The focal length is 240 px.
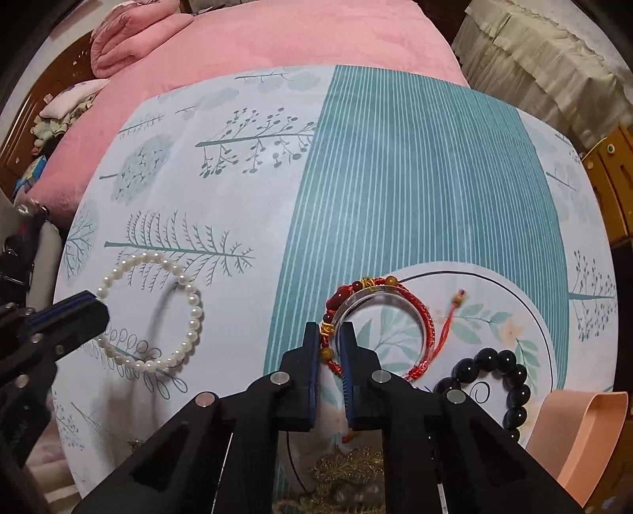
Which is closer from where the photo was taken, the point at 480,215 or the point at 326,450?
the point at 326,450

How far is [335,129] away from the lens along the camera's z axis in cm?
17.1

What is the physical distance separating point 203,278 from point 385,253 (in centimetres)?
11.6

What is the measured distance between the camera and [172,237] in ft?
0.499

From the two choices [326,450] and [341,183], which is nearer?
[326,450]

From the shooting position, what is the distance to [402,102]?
0.591ft

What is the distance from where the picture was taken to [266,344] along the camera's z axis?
132 mm

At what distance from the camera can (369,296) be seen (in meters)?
0.136

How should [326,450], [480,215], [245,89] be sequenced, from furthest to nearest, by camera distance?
[245,89], [480,215], [326,450]

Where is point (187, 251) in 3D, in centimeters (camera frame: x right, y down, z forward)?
(-9.7, -1.5, 14.9)

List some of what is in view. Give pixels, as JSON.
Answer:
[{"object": "red cord bracelet", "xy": [336, 312]}]

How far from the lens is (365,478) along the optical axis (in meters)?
0.094

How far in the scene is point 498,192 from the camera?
15.3 cm

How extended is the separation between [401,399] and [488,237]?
0.134 metres

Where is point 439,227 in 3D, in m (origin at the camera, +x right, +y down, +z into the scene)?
(0.074, -0.029, 0.146)

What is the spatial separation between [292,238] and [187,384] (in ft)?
0.388

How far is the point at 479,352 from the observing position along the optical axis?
11.9cm

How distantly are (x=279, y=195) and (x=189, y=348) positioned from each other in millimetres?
117
